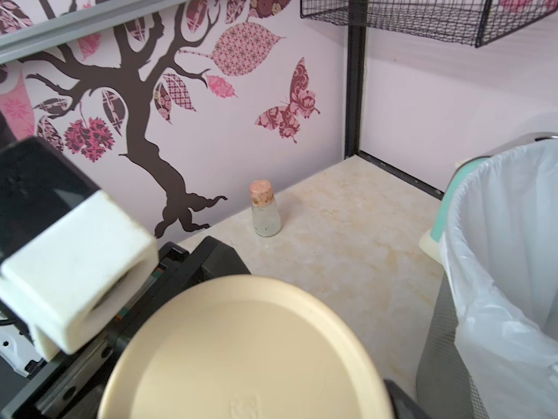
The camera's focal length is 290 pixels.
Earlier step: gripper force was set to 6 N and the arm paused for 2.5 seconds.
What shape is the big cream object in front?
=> Round, like a disc
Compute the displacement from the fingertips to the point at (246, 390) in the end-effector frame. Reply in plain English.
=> Your fingertips get to the point at (246, 390) if you move the hand 0.1 cm to the left, 1.8 cm up and 1.0 cm back.
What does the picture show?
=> A small corked glass bottle stands on a pale marbled surface beside a lined bin, with a tree-patterned wall behind and a round cream object in the foreground.
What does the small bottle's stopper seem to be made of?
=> Cork
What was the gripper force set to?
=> The gripper force was set to 6 N.
